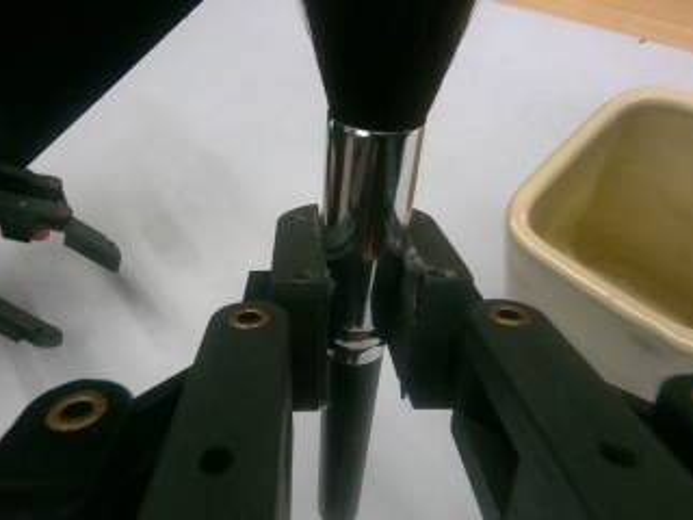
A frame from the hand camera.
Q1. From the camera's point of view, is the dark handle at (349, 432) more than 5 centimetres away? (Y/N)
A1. Y

